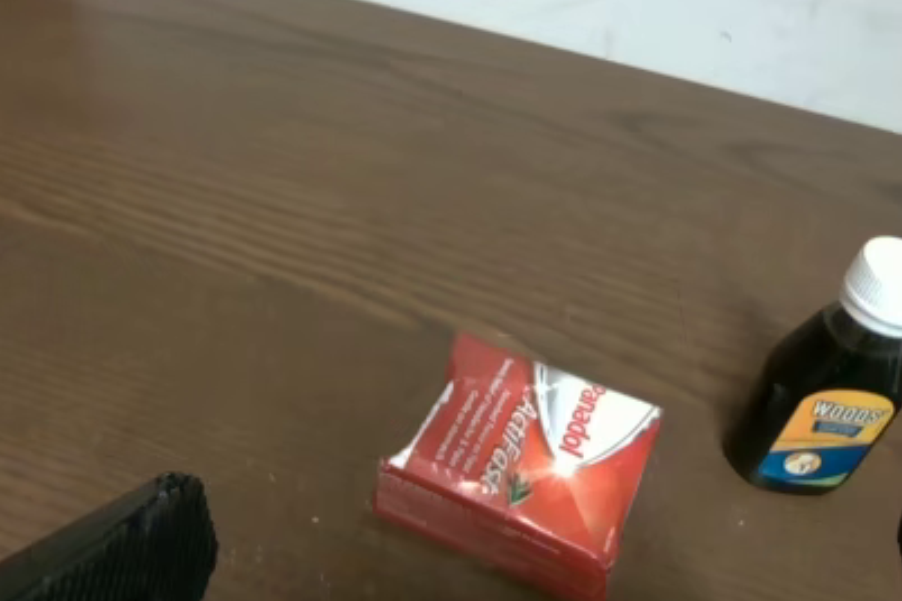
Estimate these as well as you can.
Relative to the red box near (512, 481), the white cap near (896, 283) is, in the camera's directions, 12.4 cm to the right, 6.6 cm up and 0.9 cm back.
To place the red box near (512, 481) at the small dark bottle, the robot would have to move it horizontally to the right in the image.
